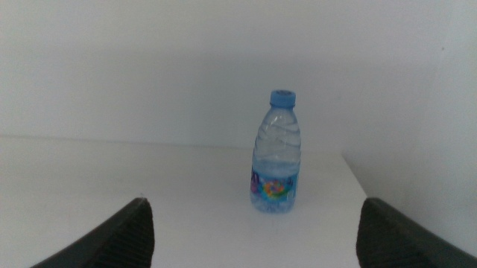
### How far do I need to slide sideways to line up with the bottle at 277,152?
Right by 4.3 centimetres.

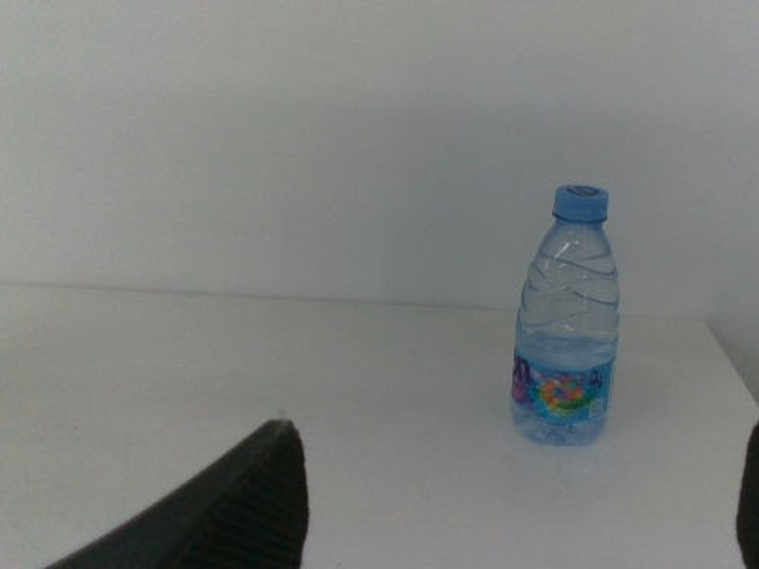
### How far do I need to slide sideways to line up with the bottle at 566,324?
Right by 4.1 centimetres.

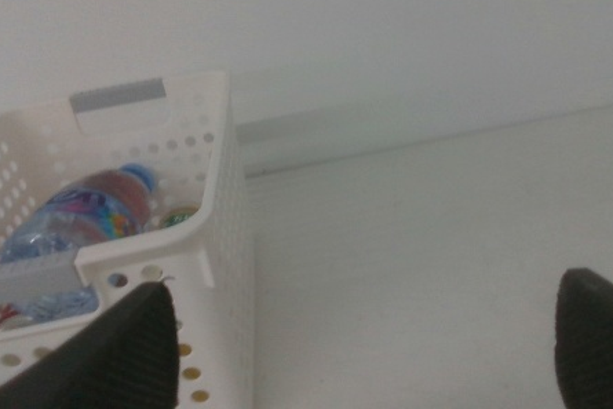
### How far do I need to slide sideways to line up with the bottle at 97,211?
Left by 15.9 centimetres.

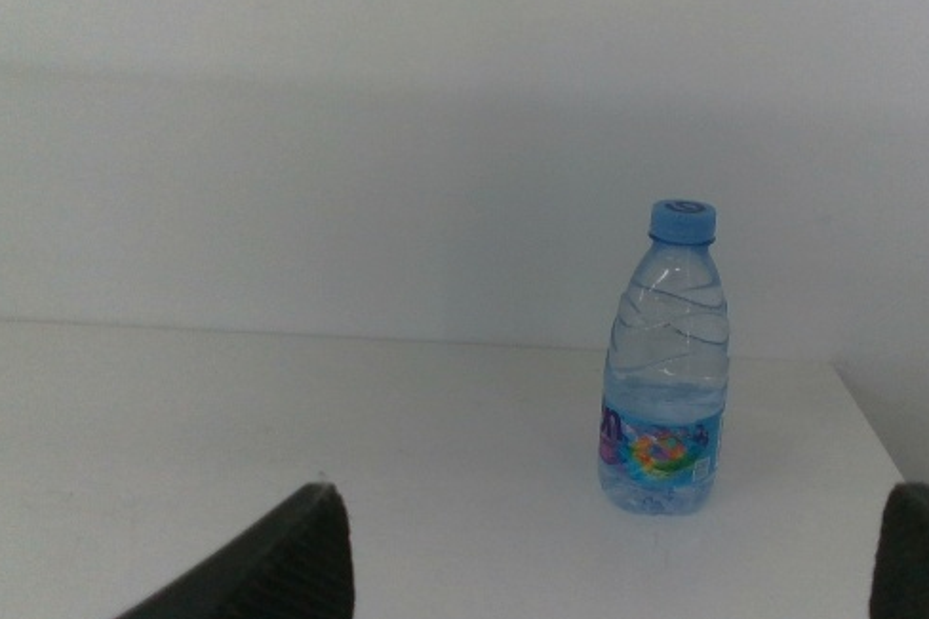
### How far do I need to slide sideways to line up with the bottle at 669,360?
Right by 4.3 centimetres.

